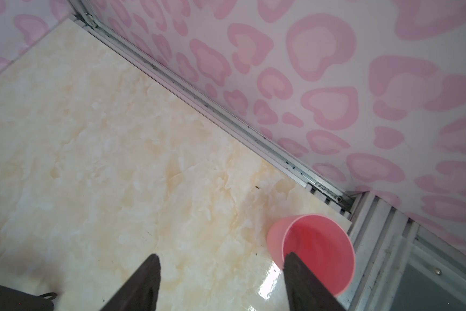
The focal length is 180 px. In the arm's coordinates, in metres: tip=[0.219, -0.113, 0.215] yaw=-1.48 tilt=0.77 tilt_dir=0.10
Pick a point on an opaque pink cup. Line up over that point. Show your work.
Opaque pink cup: pixel (326, 252)
Spot straight below the gripper: (221, 236)
Gap right in the picture: about 0.137 m
Gap up in the picture: about -0.015 m
Picture right, in the arm's axes = (cos(yaw), sin(yaw)) = (cos(-1.48), sin(-1.48)) = (0.091, -0.996)
Picture up, in the arm's axes = (-sin(yaw), cos(yaw)) = (0.996, 0.091)
Move = gap right * picture right + gap up * picture up = 0.137 * (0.091, -0.996) + (-0.015) * (0.996, 0.091) = (-0.002, -0.138) m
Goal = tip + move = (0.219, -0.113) + (-0.002, -0.138) = (0.217, -0.251) m
Distance to move = sqrt((-0.002)^2 + (-0.138)^2) = 0.138 m
Already lined up (within 0.02 m)? 0.138 >= 0.02, so no
